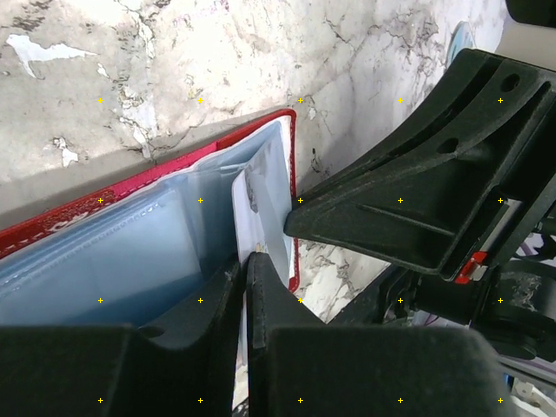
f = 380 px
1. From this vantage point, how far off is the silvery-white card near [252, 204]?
It's 149 millimetres away.
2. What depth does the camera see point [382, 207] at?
Maybe 182 millimetres.
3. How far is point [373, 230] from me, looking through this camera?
Roughly 189 millimetres from the viewpoint.
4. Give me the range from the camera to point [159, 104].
122 millimetres from the camera.
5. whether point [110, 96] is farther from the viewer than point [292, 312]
yes
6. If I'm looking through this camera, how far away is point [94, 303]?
That's 107 millimetres.
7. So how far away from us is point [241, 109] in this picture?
154 millimetres from the camera.
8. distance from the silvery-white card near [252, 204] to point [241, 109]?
Around 39 millimetres, point to point.
